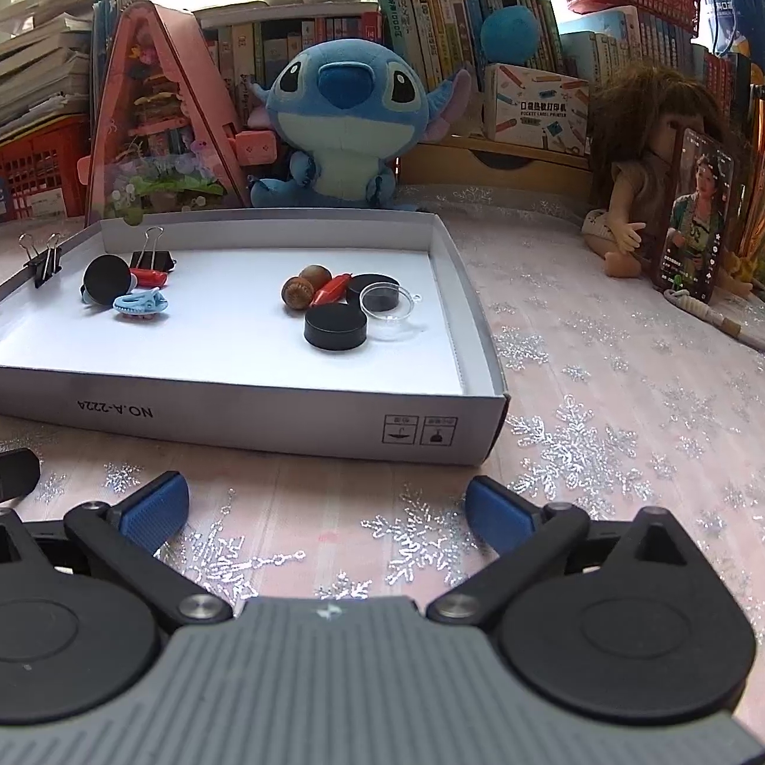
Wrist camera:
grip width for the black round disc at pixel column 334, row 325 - 0.031 metres
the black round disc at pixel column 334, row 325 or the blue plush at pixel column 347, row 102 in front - the black round disc
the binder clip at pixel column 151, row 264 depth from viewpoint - 0.297 metres
